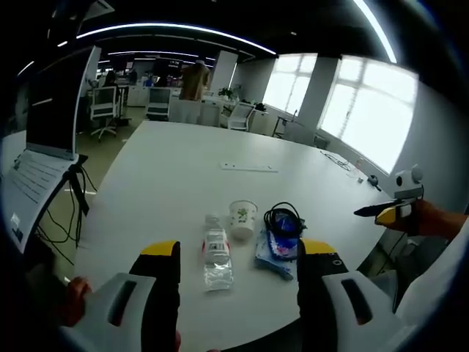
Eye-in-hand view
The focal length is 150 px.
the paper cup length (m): 0.10
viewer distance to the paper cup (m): 0.36
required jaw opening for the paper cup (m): 0.06
